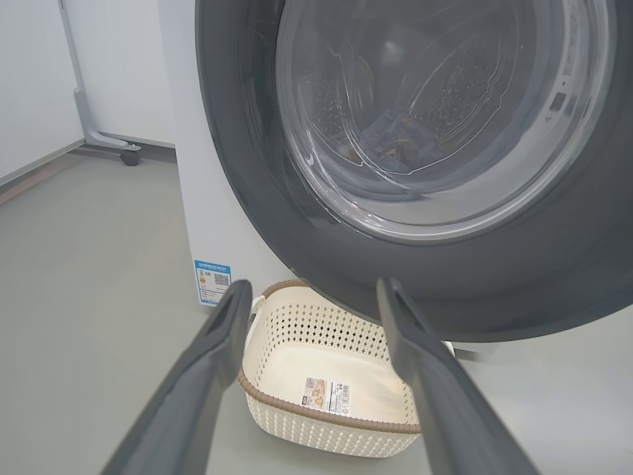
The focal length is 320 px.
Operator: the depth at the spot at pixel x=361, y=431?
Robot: I'd estimate 34.5 cm.
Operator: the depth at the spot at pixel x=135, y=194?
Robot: I'd estimate 93.8 cm.
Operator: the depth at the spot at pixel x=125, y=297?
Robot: I'd estimate 62.8 cm.
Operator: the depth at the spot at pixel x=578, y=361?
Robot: I'd estimate 63.2 cm.
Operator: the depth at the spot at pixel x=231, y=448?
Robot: I'd estimate 43.8 cm.
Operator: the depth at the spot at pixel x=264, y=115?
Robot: I'd estimate 36.4 cm.
